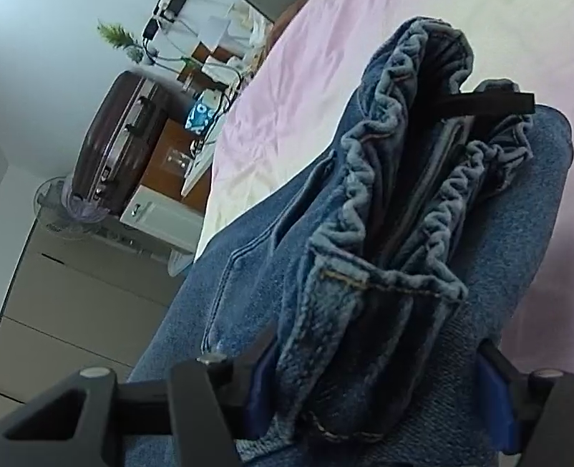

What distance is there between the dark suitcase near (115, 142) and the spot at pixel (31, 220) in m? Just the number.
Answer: 1.42
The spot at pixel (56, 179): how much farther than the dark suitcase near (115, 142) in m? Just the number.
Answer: 1.08
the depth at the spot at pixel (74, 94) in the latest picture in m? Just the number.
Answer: 2.32
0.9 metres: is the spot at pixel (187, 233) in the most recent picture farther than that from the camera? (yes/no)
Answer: yes
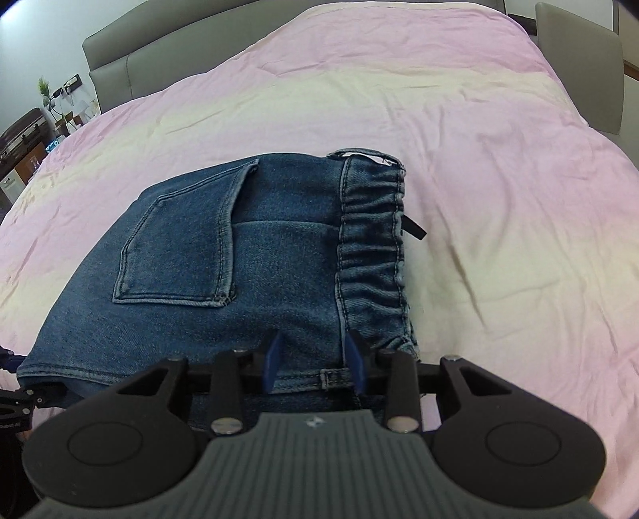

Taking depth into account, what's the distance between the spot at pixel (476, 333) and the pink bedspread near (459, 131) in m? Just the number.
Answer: 0.27
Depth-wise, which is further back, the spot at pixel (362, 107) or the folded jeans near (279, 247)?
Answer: spot at pixel (362, 107)
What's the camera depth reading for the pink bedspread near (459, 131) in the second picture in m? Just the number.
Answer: 0.32
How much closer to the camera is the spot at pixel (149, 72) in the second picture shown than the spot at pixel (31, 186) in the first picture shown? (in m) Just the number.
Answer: 2.10
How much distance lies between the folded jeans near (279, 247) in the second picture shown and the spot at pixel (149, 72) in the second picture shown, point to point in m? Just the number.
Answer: 1.35
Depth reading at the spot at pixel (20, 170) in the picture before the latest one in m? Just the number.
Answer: 3.04
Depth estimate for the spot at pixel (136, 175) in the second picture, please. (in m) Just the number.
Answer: 0.45
